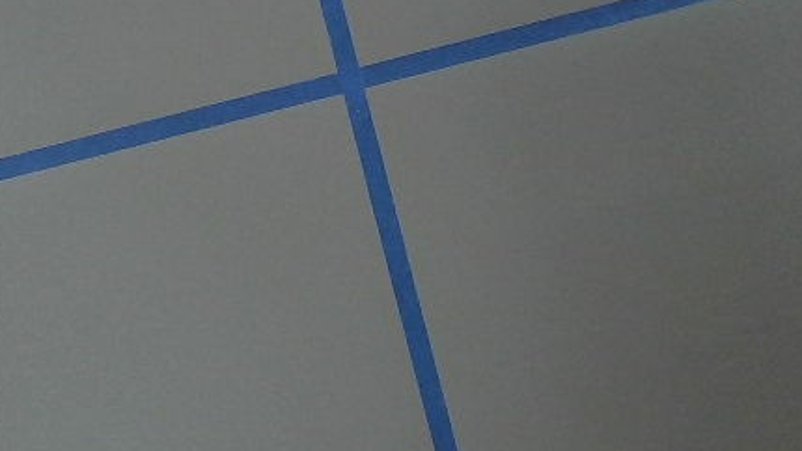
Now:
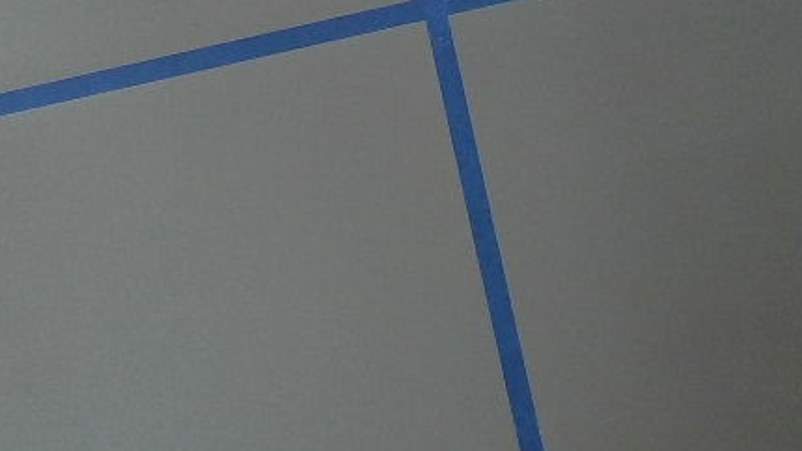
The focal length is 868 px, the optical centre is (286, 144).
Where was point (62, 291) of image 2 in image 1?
out of view
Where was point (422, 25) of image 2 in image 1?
[340, 98]
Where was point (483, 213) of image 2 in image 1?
[406, 277]
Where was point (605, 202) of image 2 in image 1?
[521, 262]
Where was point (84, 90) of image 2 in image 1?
[14, 170]
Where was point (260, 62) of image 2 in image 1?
[186, 138]
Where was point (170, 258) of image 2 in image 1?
[103, 333]
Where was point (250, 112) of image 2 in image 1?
[178, 187]
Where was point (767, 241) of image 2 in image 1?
[674, 294]
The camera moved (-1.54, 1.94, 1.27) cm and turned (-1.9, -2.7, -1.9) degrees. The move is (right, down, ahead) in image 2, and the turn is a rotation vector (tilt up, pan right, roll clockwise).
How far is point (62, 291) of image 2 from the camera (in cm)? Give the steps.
Same point in image 1: out of view, so can't triangulate
Depth by eye ≈ 39.9 cm
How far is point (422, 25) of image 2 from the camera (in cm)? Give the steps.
Same point in image 1: (340, 98)
Lens distortion: small
With the camera's turn undone = (340, 98) rotated by (1.9, 2.7, 1.9) degrees = (383, 71)
Shift in y = 71 - 25 = 46 px
Pixels from centre = 71 - 144 = -73 px
Depth = (focal length * move down - pixels from centre * move ahead) / shift = (868 * 1.94 - (-73) * 1.27) / 46 = (1683.92 - (-92.71)) / 46 = 1776.63 / 46 = 38.6 cm
